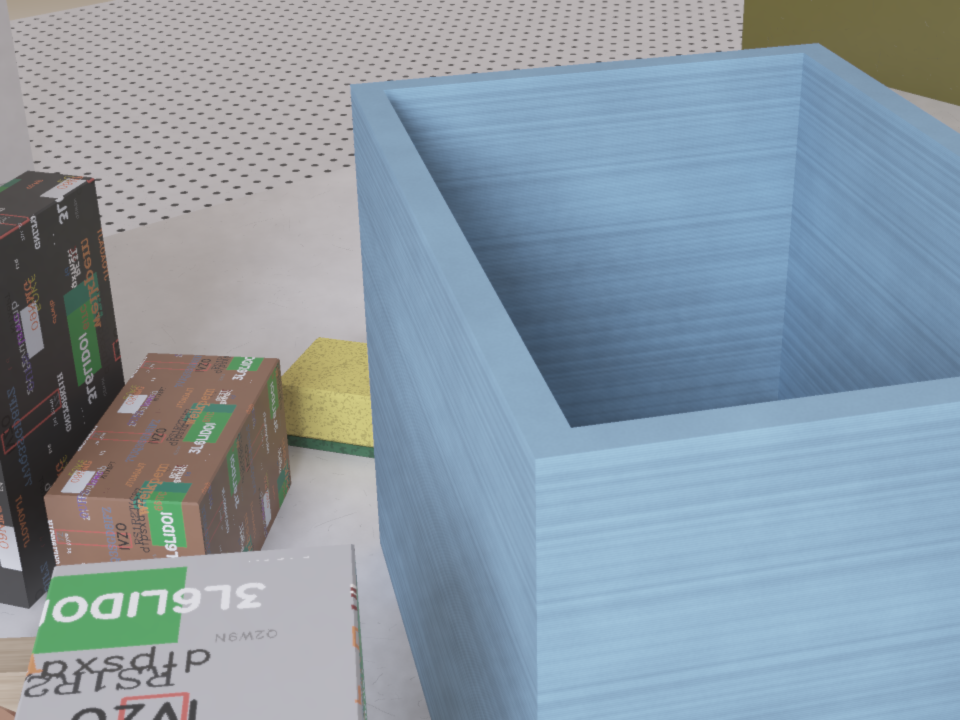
pixel <229, 717>–the box located at <177, 464> distance: 337 mm.
spatial distance pixel <416, 193> to pixel <926, 368>: 203 mm.
depth to pixel <229, 717>: 310 mm.
pixel <339, 278> or the box located at <177, 464> farther away: Pixel <339, 278>.
depth offset pixel <416, 193> relative to pixel <819, 555>: 120 mm.
